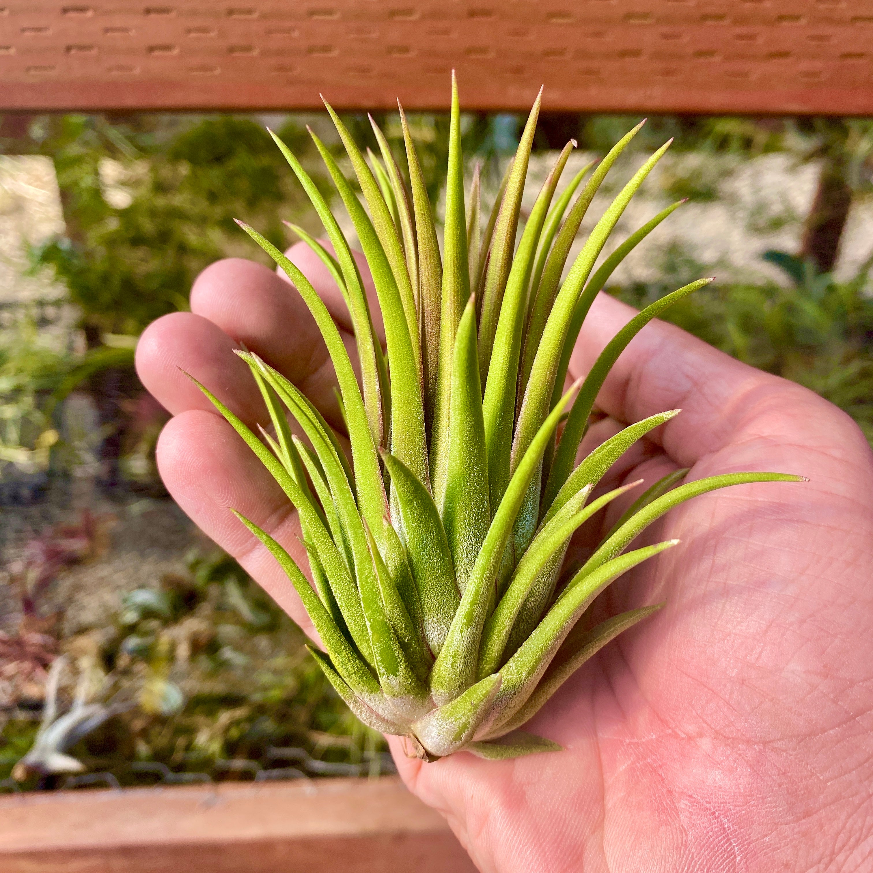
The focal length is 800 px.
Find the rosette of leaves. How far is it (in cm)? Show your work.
Location: (458, 448)
Opposite edges: (452, 86), (452, 752)
Apparent span = 752 - 86 = 666 px
Real span ≈ 12.0 cm
Depth = focal length * real span / apparent span = 800 * 12.0 / 666 = 14.4 cm
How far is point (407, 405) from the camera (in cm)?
14.3
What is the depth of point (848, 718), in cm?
15.8
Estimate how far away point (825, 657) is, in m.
0.158
